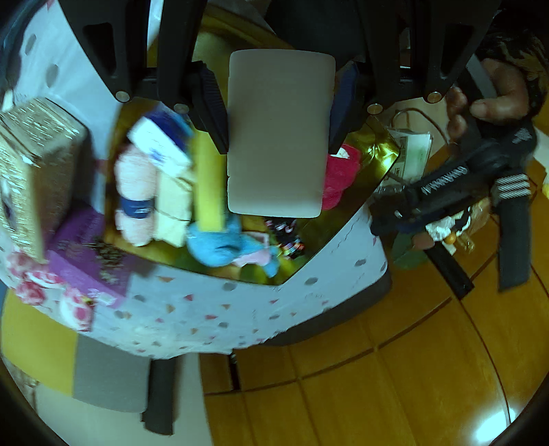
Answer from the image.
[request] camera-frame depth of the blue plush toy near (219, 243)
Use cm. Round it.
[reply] ~22 centimeters
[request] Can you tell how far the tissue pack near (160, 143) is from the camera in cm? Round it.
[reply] ~13 centimeters
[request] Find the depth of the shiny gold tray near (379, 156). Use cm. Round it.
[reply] ~24 centimeters
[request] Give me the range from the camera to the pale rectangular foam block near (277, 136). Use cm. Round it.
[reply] ~11 centimeters
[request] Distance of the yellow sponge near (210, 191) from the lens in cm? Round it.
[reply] ~17 centimeters
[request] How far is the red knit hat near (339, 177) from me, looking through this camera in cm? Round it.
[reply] ~23 centimeters
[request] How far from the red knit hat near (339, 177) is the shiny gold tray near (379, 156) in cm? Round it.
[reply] ~7 centimeters
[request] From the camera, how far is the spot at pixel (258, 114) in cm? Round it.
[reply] ~10 centimeters
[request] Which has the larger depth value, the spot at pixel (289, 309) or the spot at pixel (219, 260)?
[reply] the spot at pixel (289, 309)
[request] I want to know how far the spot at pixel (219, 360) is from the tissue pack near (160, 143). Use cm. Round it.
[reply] ~135 centimeters
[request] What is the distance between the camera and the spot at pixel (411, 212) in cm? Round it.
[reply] ~12 centimeters
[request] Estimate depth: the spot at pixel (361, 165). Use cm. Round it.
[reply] ~27 centimeters
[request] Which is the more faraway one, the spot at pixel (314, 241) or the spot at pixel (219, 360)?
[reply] the spot at pixel (219, 360)
